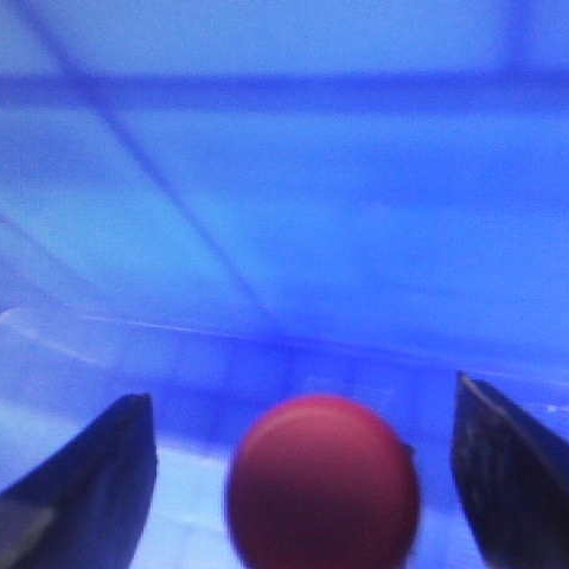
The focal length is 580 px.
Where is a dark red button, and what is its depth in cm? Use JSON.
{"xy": [321, 484], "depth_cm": 10.8}
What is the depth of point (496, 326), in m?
0.137
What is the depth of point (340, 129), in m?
0.084
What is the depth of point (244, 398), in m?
0.193
